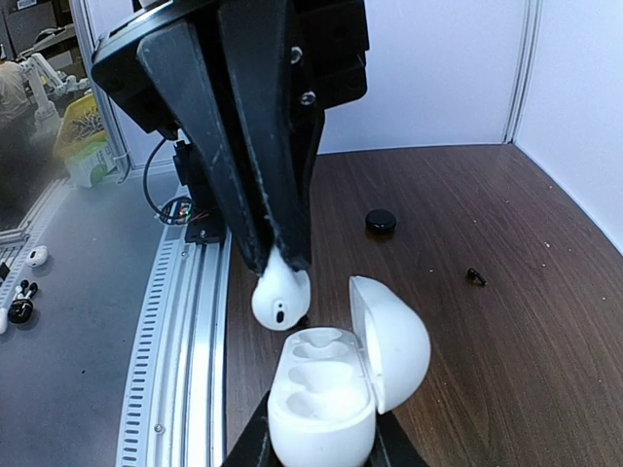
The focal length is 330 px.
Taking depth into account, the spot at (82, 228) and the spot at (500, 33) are 104 centimeters apart.
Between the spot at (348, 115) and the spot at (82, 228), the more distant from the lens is the spot at (348, 115).
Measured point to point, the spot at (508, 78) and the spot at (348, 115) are 44 centimeters apart.
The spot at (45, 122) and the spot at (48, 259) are 83 centimeters apart.
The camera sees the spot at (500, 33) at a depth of 61 centimeters.
